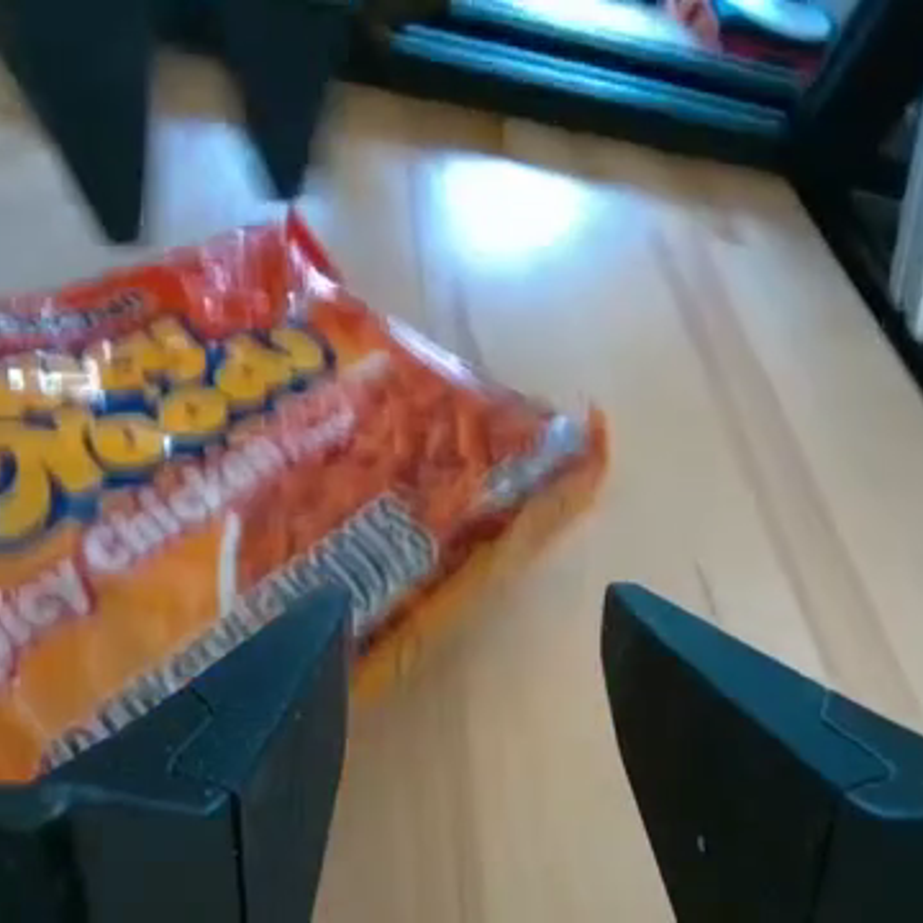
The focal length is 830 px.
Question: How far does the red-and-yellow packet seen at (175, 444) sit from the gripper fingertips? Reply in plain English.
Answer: It's 9.5 cm.

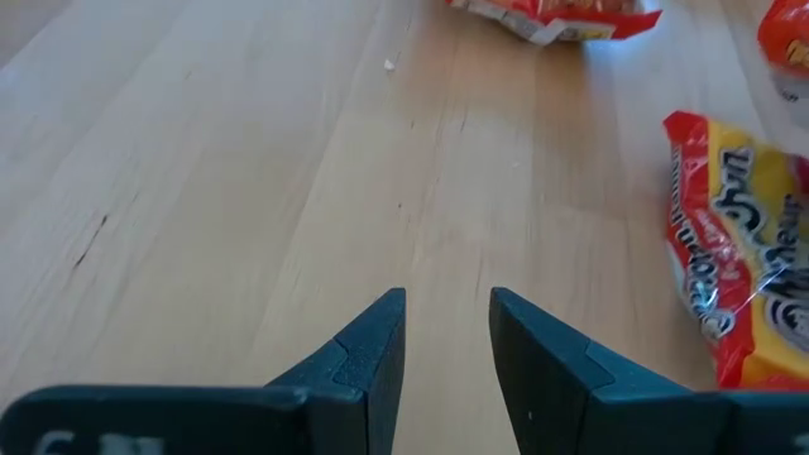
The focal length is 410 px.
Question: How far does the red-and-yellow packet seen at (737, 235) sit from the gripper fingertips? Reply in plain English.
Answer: It's 13.2 cm.

